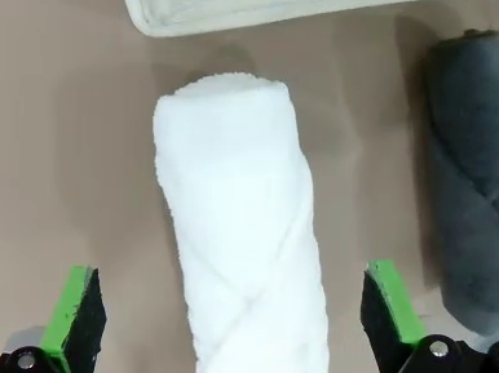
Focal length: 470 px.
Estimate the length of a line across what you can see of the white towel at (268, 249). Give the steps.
True span ≈ 7.7 cm
Endpoints: (180, 266), (316, 241)
Span in pixels = sqrt((316 - 180)^2 + (266 - 241)^2) = 138 px
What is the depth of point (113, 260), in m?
0.285
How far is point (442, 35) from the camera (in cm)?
35.0
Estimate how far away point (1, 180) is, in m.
0.263
